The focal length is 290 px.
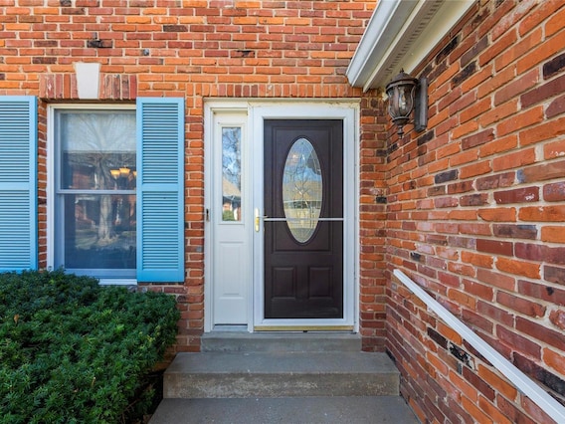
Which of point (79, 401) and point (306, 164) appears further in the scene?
point (306, 164)

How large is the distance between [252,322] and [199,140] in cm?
171

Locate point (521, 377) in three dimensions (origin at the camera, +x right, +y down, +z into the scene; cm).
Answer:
(92, 63, 111)

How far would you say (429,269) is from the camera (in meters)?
1.86

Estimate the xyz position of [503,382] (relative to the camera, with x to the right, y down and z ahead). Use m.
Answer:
(0.98, 0.75, 1.27)

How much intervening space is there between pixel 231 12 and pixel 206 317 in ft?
8.92

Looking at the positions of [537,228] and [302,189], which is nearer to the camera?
[537,228]

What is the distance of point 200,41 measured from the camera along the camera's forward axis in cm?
256

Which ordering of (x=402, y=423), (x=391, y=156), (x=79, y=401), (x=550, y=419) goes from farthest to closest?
(x=391, y=156)
(x=402, y=423)
(x=79, y=401)
(x=550, y=419)

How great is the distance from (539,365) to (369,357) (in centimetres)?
154

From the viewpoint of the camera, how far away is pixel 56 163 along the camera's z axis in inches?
108

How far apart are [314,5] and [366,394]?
10.7 ft

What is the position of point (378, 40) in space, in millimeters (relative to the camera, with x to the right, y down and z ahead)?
(631, -1126, 1905)

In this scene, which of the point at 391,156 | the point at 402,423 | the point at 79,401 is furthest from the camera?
the point at 391,156

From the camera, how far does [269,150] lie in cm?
271

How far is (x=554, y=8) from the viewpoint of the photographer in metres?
1.05

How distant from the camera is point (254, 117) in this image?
2.68 m

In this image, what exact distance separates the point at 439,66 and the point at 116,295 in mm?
2815

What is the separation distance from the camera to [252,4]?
255 centimetres

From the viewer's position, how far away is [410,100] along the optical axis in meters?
1.97

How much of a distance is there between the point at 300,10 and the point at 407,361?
2996 mm

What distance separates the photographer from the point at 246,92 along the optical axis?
2.58 meters

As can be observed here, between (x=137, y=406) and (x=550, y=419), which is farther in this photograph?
(x=137, y=406)
